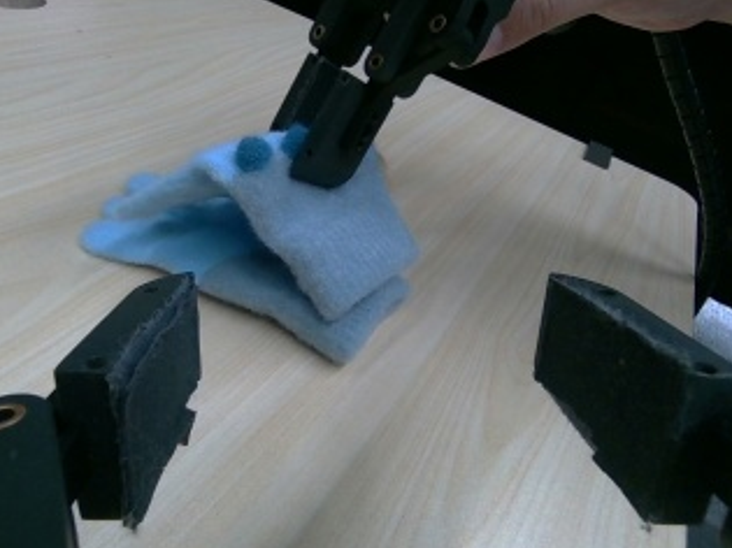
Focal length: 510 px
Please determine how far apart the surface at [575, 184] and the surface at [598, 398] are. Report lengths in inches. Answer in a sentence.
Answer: The surface at [598, 398] lies at a distance from the surface at [575, 184] of about 13.1 in.
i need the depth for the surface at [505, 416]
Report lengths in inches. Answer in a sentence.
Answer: The distance from the camera to the surface at [505, 416] comes out to 7.8 in.
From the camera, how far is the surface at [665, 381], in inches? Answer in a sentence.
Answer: From the lens, the surface at [665, 381] is about 2.9 in away.
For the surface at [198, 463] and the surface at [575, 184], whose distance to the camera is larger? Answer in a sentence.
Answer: Out of the surface at [198, 463] and the surface at [575, 184], the one further from the camera is the surface at [575, 184].
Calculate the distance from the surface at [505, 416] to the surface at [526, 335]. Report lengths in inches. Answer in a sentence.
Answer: The segment joining the surface at [505, 416] and the surface at [526, 335] has a length of 2.1 in.
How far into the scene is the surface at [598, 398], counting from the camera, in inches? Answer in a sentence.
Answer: The surface at [598, 398] has a depth from the camera of 3.4 in.
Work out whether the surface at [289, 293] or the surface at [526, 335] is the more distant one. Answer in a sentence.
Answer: Comparing how far the surface at [289, 293] and the surface at [526, 335] are from the camera, the farther is the surface at [526, 335].
